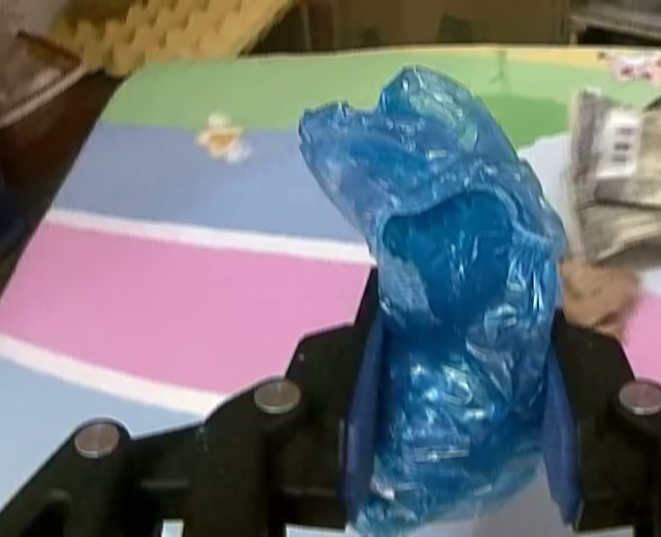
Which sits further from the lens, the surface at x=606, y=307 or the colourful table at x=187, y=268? the colourful table at x=187, y=268
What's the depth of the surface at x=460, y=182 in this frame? 0.113 m
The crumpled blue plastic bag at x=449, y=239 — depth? 0.108 m
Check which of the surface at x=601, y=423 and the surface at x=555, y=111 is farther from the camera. the surface at x=555, y=111
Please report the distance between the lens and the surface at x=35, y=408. 0.276 m
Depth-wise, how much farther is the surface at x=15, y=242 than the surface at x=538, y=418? 0.377 m
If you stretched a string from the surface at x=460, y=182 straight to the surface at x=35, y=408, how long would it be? 0.259 m
